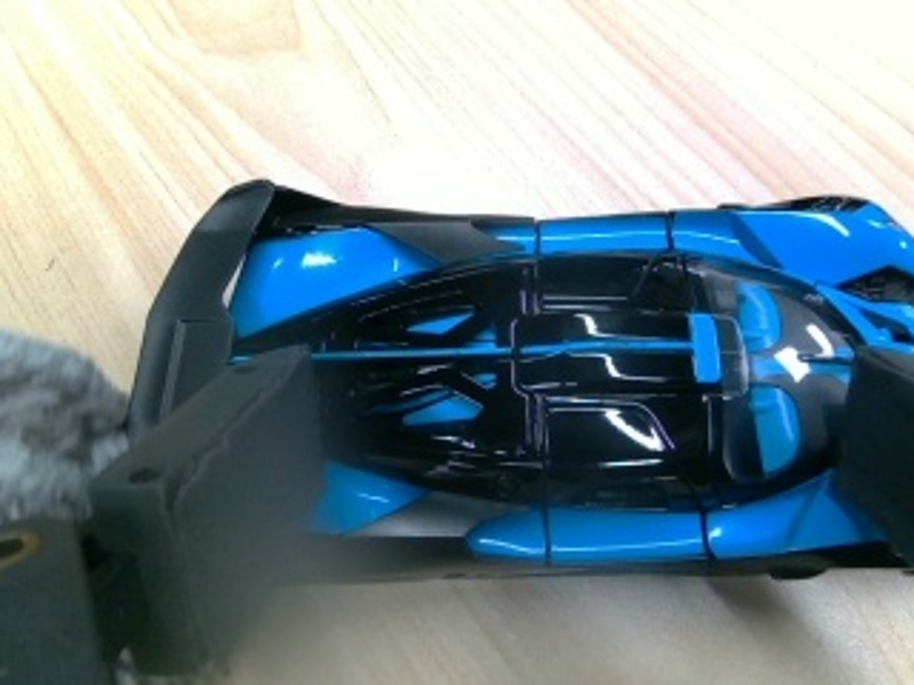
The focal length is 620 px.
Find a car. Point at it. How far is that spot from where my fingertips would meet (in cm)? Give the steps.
Where the fingertips would meet: pixel (570, 378), depth ≈ 11.2 cm
Car: pixel (584, 369), depth ≈ 9.4 cm
Forward = object depth − fingertip depth = 9.4 − 11.2 = -1.8 cm
Right of the fingertips ≈ 0.1 cm
Down from the fingertips ≈ -0.2 cm
Total distance = √(forward² + right² + down²) = √((-1.8)² + 0.1² + (-0.2)²) = 1.8 cm
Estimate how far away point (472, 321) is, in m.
0.101
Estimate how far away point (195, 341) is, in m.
0.102
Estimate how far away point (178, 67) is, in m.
0.168
